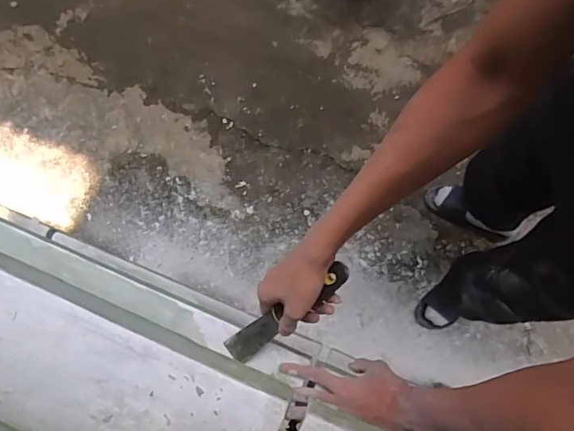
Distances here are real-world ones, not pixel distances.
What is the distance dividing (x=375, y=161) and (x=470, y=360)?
110.2cm

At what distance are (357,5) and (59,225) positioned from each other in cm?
127.4

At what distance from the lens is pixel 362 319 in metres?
1.366

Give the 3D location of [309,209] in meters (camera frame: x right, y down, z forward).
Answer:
(0.073, -0.021, 1.465)

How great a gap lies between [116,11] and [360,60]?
0.951m

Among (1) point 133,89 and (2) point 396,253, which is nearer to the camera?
(2) point 396,253

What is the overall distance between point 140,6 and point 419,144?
5.478 ft

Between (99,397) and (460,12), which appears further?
(460,12)

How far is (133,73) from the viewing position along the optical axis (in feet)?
5.708

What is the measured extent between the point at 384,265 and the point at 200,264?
1.909 ft

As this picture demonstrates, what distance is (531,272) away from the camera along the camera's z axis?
2.307 ft

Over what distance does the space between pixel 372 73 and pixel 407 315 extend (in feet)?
2.690

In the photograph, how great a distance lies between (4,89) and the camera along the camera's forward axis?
1.609 m

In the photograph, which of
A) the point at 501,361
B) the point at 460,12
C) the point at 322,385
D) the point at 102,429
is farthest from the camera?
the point at 460,12

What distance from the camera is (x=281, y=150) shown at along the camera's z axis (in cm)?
153.5

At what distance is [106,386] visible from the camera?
32.9cm

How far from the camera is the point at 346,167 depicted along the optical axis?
1.485 m

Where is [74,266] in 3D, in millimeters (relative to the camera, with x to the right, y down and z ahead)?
(-301, 73, 642)

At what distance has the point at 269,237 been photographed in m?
1.455

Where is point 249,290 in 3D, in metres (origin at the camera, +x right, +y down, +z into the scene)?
(-0.116, 0.233, 1.396)

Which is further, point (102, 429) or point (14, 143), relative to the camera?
point (14, 143)

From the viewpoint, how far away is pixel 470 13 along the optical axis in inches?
60.29

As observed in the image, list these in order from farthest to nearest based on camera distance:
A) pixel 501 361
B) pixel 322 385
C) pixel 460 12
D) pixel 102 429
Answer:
pixel 460 12
pixel 501 361
pixel 322 385
pixel 102 429
